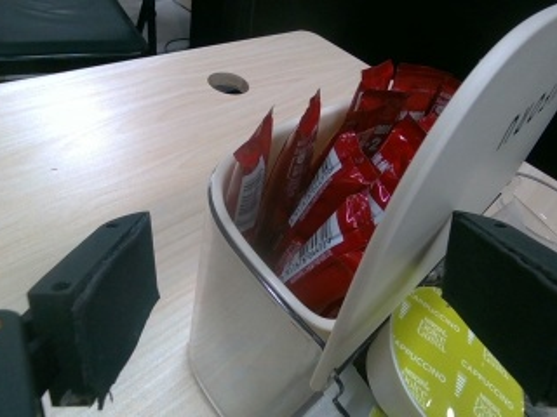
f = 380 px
The image puts point (98, 251) at a depth of 74 mm.
Looking through the camera, point (329, 21) is about 1152 mm away.
The Euclidean distance from point (141, 386) to point (540, 365) measures 194 mm.
The distance from point (394, 337) to point (223, 110) is 327 mm.
The direct distance between point (98, 251) and point (72, 339) works out to 18 mm.
The distance between the lens and point (540, 365) is 67 mm.
